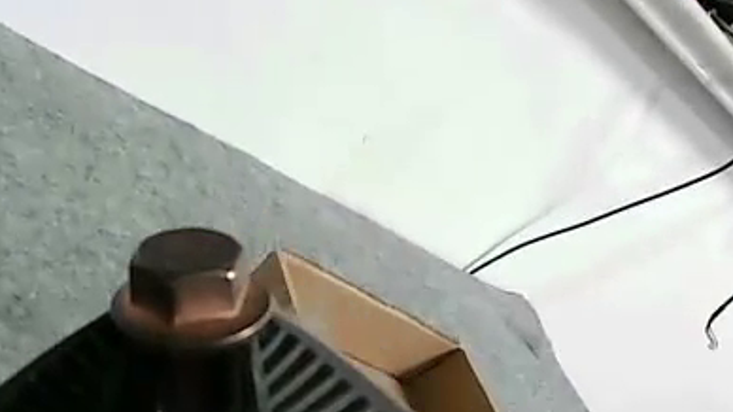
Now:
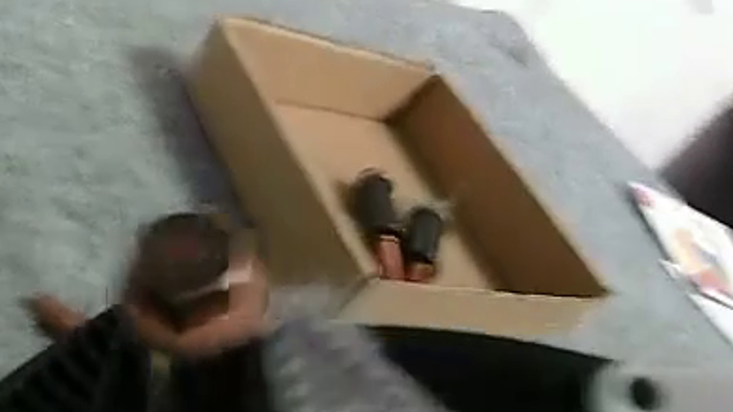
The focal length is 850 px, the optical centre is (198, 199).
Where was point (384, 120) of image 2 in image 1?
[398, 376]
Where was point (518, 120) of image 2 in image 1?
[523, 406]
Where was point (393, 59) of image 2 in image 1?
[423, 325]
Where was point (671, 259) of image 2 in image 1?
out of view
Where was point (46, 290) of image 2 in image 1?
out of view
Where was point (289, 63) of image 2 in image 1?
[329, 305]
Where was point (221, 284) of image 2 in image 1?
moved
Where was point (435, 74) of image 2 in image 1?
[458, 348]
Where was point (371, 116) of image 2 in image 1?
[387, 370]
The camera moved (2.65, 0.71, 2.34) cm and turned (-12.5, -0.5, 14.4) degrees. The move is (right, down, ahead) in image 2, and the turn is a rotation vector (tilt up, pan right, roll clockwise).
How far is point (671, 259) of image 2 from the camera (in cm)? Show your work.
In image 1: out of view, so can't triangulate
Depth by eye ~ 54.1 cm
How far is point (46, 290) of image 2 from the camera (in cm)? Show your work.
In image 1: out of view, so can't triangulate
Depth by eye ~ 27.5 cm
